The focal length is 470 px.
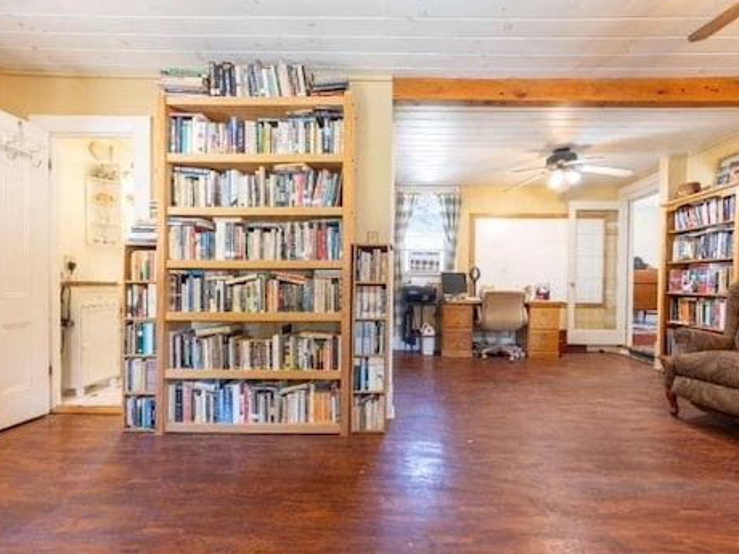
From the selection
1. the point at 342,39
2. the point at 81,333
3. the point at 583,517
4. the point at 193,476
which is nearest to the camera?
the point at 583,517

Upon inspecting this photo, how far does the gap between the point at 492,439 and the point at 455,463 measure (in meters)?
0.47

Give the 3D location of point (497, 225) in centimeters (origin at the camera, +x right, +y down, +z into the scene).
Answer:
(181, -71, 658)

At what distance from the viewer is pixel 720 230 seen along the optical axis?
13.1ft

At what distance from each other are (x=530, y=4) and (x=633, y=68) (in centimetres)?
109

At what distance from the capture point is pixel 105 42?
2853 mm

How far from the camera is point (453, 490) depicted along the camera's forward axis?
2.10 m

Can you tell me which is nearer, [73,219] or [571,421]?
[571,421]

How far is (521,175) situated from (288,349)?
428 cm

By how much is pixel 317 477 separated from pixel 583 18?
2662 mm

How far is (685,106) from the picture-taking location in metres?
3.19

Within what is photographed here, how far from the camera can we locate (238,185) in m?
2.97

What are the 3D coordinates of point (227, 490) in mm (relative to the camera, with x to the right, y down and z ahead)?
(-633, 962, 2118)

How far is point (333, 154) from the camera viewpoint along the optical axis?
285 cm

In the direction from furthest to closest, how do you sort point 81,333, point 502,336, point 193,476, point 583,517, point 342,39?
point 502,336 > point 81,333 > point 342,39 > point 193,476 > point 583,517

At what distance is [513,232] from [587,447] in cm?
432

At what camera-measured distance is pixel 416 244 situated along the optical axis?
6584mm

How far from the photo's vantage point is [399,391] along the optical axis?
13.2 feet

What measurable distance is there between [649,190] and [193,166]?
536 cm

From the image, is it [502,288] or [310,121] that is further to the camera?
[502,288]

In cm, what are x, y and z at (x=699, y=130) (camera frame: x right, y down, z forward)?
(296, -131, 414)

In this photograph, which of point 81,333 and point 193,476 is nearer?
point 193,476

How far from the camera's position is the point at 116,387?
4066mm
